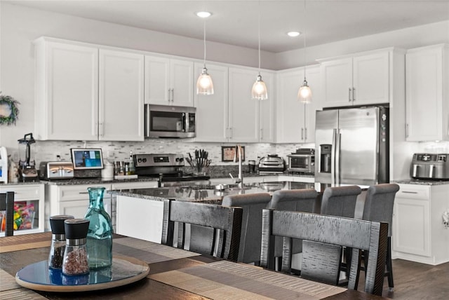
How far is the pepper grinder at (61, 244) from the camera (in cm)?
151.4
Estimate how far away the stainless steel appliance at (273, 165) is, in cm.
728.5
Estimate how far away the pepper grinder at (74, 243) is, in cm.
141.8
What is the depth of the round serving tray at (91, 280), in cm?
143.0
